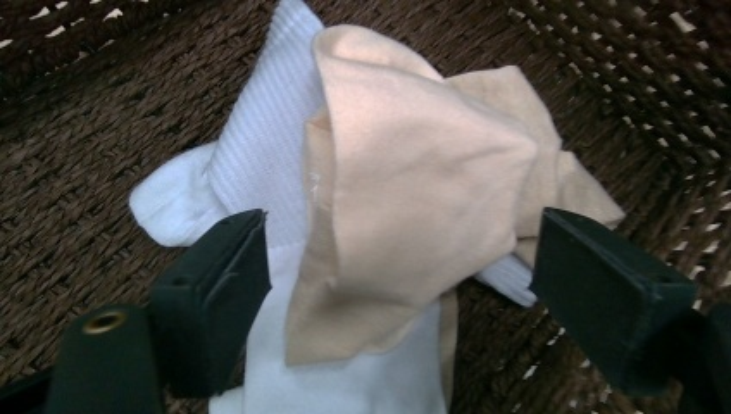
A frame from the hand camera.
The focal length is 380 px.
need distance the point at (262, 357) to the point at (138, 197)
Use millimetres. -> Estimated: 82 millimeters.
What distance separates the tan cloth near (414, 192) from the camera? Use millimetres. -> 124 millimeters or so.
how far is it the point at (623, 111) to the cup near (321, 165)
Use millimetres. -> I'd need a view that shows the cup, and this one doesn't.
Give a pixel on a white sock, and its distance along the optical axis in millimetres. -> (242, 164), 146 millimeters
